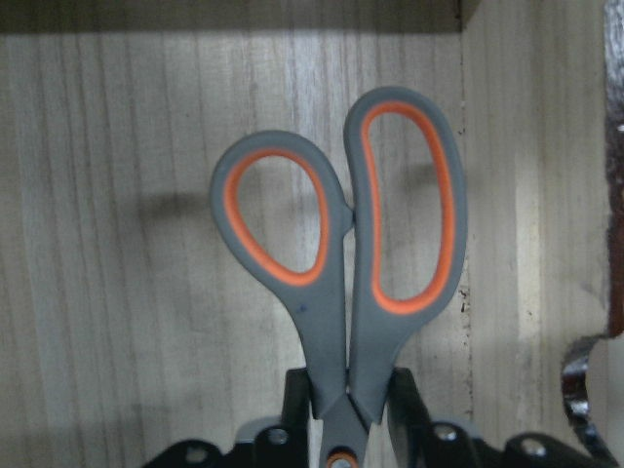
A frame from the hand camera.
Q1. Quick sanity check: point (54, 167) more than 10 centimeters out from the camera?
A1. Yes.

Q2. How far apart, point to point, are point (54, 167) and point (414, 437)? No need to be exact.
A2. 16 centimeters.

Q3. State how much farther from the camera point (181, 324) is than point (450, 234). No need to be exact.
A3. 4 centimeters.

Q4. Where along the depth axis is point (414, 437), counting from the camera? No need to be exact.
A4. 12 centimeters.

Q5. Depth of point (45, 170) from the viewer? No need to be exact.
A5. 18 centimeters.

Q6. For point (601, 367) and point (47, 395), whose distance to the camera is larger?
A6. Point (47, 395).

